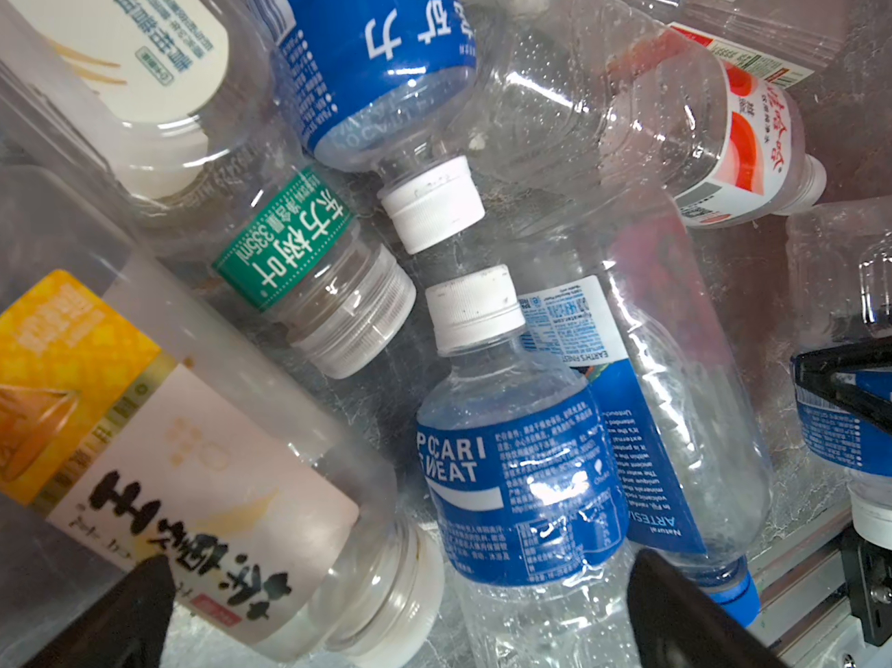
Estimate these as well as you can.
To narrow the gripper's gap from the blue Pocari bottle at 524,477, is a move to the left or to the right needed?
right
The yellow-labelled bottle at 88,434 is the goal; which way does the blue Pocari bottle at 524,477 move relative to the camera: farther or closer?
closer
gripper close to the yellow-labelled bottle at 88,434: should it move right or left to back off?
right
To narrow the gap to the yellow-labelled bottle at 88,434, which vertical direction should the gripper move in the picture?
up
